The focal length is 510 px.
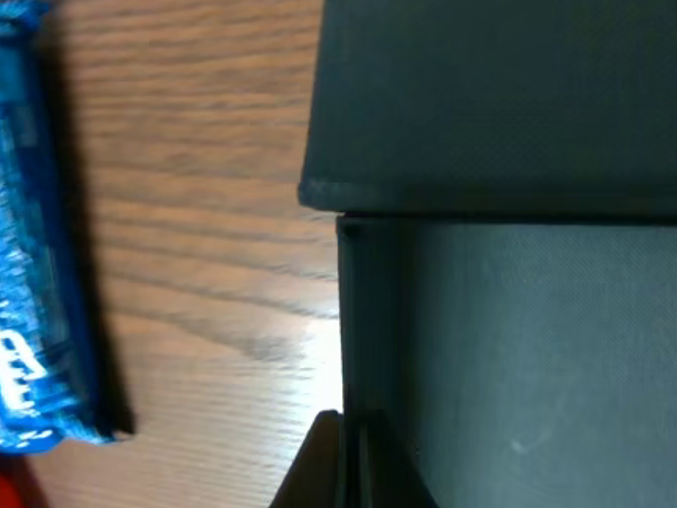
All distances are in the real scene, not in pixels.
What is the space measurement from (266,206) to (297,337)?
5.0 cm

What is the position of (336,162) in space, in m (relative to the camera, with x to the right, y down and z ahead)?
(0.000, -0.030, 0.170)

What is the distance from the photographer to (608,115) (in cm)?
14.4

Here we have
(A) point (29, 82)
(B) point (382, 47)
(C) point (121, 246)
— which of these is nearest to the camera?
(B) point (382, 47)

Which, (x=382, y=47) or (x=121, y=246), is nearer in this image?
(x=382, y=47)

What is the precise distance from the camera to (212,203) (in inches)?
7.53

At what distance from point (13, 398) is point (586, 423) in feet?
0.680

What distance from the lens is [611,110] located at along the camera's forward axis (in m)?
0.143

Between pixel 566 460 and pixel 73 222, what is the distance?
8.23 inches

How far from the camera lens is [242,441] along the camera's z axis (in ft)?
0.689

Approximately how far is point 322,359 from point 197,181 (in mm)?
81

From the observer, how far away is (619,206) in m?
0.147

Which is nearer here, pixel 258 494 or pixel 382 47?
pixel 382 47

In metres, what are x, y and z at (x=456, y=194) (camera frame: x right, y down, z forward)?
(0.037, -0.019, 0.159)

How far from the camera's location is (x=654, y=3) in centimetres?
13.6

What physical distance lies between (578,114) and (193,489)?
212 mm

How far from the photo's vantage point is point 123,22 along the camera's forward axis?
18.7 cm

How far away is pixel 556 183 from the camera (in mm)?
151

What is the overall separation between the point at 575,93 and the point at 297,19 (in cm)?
9.0

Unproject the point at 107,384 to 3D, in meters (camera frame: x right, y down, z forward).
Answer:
(-0.103, 0.058, 0.227)

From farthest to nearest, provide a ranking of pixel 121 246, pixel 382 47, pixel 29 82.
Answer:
pixel 121 246 > pixel 29 82 > pixel 382 47

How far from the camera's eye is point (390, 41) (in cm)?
15.8

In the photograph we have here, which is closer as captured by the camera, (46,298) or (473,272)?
(473,272)
